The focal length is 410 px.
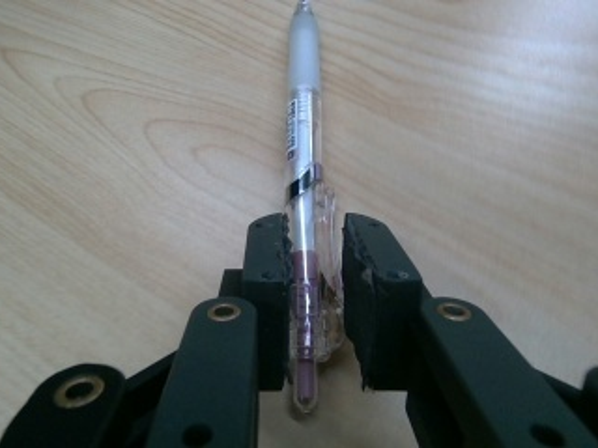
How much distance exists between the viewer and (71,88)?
147 mm

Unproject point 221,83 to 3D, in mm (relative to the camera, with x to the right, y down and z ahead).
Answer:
(-29, -52, 150)

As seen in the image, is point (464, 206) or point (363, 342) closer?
point (363, 342)

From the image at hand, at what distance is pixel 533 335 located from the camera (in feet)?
0.358

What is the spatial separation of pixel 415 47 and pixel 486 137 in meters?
0.048

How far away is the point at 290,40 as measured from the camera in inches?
5.99

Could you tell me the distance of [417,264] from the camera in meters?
0.118

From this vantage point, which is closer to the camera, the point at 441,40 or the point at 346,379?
the point at 346,379

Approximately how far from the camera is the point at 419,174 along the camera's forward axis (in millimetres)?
132

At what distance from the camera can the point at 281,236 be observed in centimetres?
9.0

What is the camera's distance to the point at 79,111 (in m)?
0.142

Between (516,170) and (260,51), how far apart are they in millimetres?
102

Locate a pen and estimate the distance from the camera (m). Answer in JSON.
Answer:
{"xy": [303, 140], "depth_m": 0.113}

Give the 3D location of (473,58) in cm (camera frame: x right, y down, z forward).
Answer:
(6.6, -6.3, 15.7)

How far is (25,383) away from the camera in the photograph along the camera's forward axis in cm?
10.1

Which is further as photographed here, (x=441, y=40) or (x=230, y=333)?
(x=441, y=40)

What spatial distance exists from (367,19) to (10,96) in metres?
0.142

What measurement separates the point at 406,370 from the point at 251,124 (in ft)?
0.315
